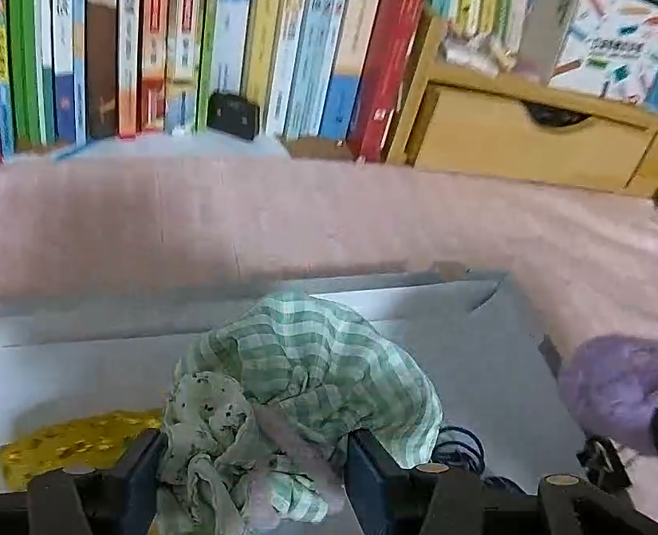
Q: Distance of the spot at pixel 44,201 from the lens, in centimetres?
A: 34.7 centimetres
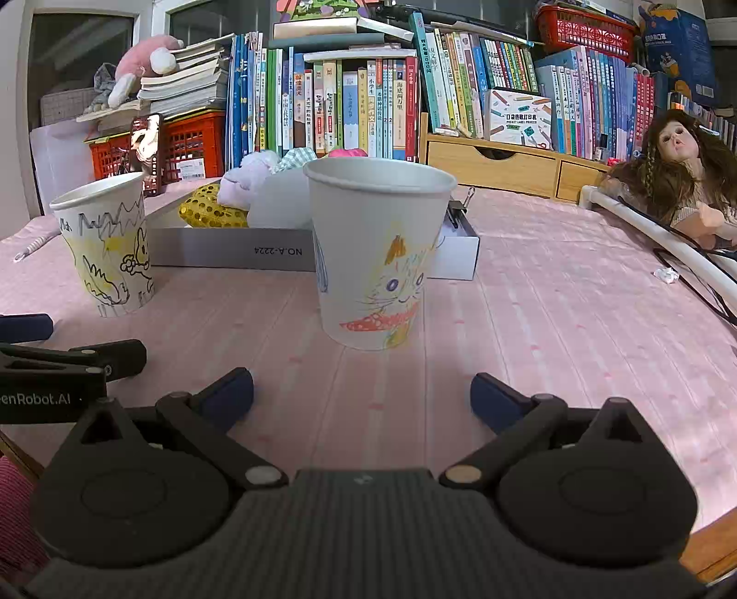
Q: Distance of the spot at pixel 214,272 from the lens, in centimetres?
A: 24.9 centimetres
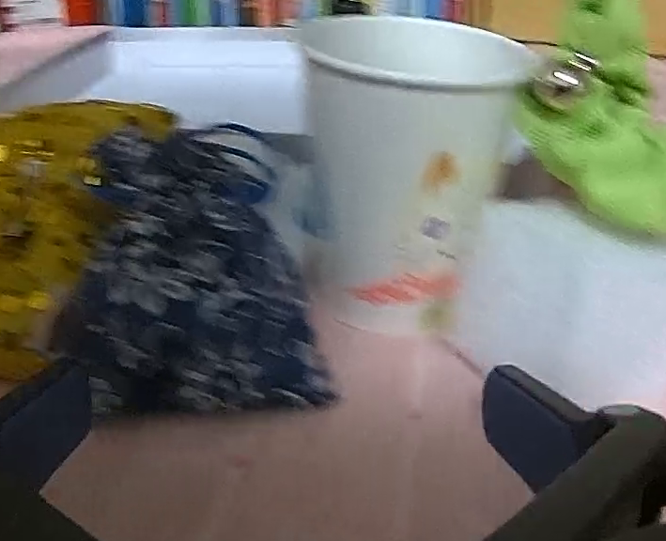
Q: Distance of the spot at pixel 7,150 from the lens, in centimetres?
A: 22.3 centimetres
